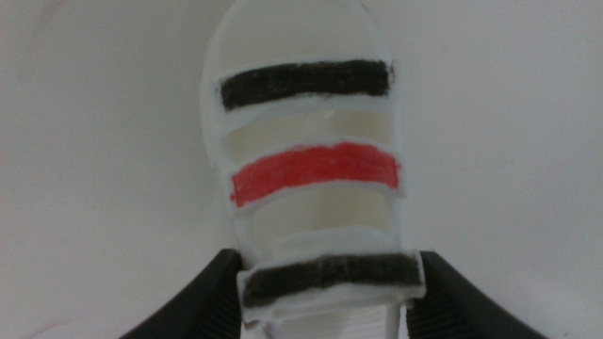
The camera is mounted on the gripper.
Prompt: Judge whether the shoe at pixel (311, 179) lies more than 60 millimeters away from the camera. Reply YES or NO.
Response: YES.

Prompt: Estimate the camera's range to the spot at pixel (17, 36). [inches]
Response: ~5 inches.

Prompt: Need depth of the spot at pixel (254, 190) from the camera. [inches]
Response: ~4 inches.

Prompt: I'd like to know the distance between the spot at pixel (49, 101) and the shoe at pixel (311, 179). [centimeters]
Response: ~9 centimeters.

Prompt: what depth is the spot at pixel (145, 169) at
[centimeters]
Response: ~13 centimeters.

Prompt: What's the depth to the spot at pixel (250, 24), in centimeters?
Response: ~10 centimeters.

